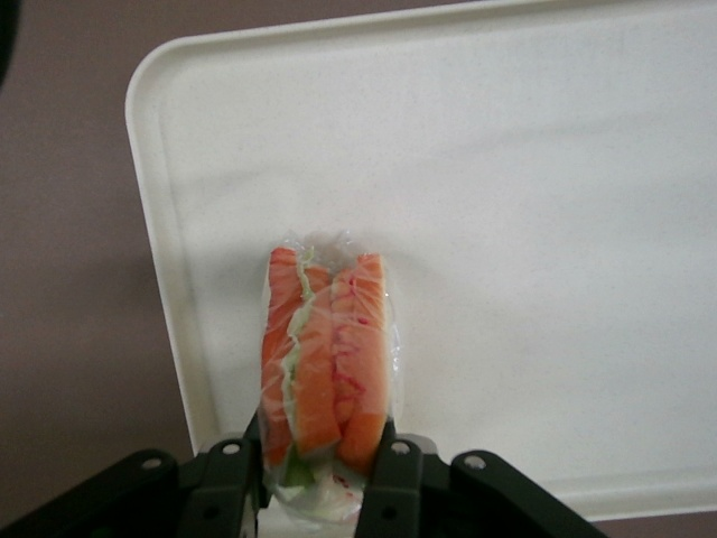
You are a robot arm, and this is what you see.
Question: What's the camera depth reading for point x=494, y=353? In cm, please. Roughly is fine.
Answer: 23cm

Question: Is point x=121, y=85 further away from the camera than point x=260, y=501? Reply YES or NO.
Answer: YES

Question: Compute the norm of the vector from point x=260, y=501 to point x=655, y=44. In cm, please. Roughly is fine.
Answer: 25cm

Question: which of point x=399, y=89 and point x=376, y=333 does the camera see from farther away
Answer: point x=399, y=89

